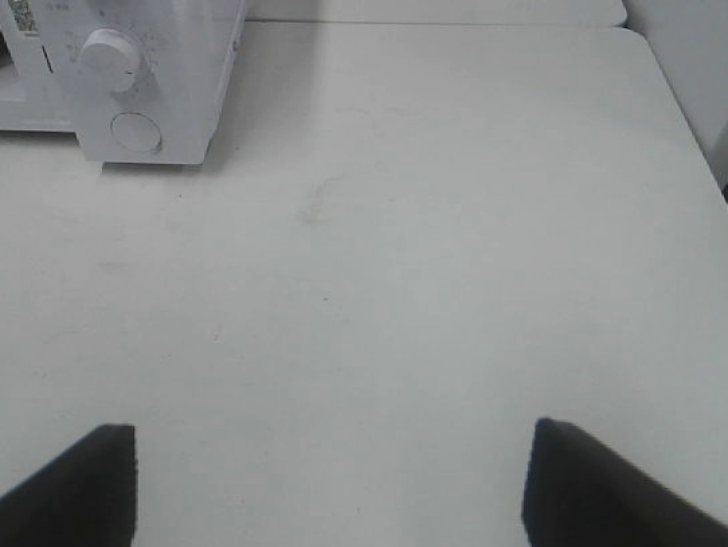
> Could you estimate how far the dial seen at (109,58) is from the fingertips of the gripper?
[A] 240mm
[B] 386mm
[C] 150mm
B
